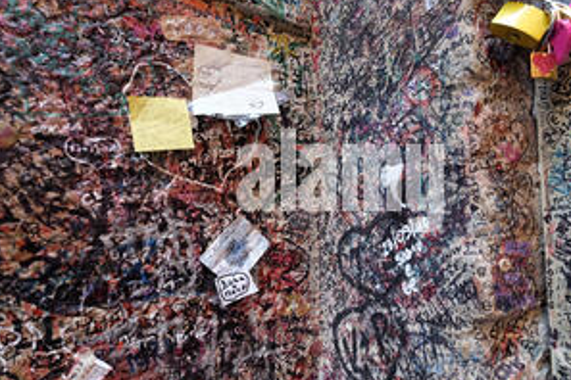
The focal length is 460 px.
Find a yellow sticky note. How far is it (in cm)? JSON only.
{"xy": [160, 123], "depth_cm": 50.3}
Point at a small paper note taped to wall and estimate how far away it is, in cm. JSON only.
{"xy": [231, 85], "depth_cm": 55.6}
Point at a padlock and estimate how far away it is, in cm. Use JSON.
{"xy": [521, 25], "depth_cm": 44.0}
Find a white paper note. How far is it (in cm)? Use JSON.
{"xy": [235, 248], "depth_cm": 54.6}
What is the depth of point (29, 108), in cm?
44.1
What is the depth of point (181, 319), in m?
0.509
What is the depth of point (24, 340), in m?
0.427
